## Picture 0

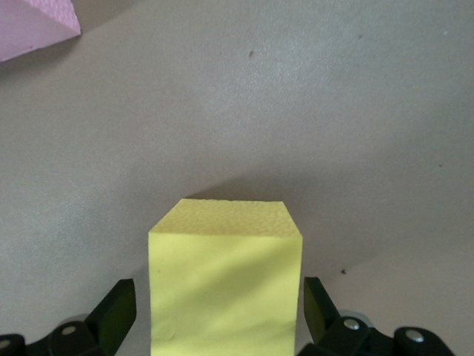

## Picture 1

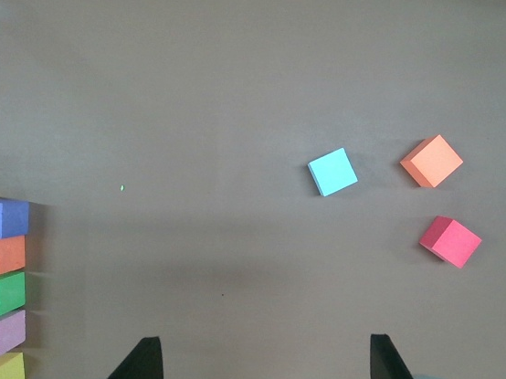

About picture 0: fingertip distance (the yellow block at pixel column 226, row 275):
6.2 cm
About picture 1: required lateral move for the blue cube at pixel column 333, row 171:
Right
